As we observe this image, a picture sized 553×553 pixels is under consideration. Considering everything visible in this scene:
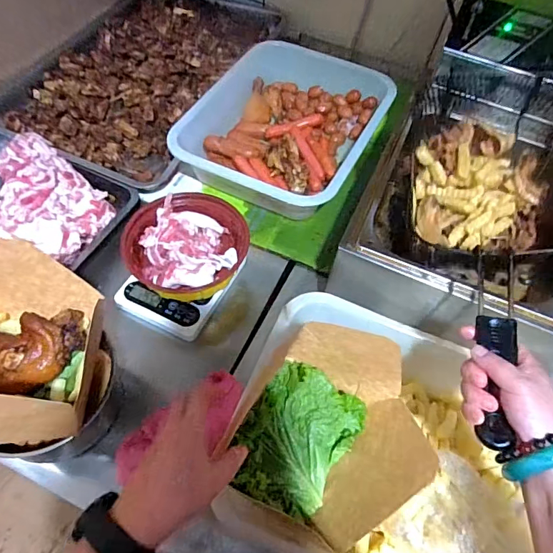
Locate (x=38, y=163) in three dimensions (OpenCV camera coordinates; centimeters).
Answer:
(-35.8, -16.9, 66.8)

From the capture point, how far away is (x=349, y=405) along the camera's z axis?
1.670ft

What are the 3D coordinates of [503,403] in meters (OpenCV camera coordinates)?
(0.192, 0.107, 0.377)

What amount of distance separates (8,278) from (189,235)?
0.771 feet

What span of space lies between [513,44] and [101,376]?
0.716 meters

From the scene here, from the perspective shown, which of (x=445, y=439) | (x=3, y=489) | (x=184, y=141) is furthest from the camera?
(x=3, y=489)

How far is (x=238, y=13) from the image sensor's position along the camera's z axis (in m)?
0.995

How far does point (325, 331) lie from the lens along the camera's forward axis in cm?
49.0

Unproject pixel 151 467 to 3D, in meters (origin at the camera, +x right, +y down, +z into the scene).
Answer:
(-0.098, 0.151, 0.351)

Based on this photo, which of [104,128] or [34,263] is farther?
[104,128]

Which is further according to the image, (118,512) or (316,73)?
(316,73)

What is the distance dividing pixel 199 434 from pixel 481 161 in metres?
0.482

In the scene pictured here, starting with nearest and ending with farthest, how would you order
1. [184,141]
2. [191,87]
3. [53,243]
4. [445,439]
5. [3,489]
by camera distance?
[445,439] < [53,243] < [184,141] < [191,87] < [3,489]

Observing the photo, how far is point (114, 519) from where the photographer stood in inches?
12.61

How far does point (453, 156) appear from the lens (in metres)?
0.598

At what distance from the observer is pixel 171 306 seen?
2.086 feet

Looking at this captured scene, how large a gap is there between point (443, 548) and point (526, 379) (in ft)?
0.654

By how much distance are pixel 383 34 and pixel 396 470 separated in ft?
2.906

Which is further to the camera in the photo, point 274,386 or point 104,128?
point 104,128

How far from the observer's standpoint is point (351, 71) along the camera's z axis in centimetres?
88.7

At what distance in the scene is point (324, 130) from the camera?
2.836ft

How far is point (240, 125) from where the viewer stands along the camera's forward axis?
85.1 cm

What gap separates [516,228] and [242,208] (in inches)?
16.48
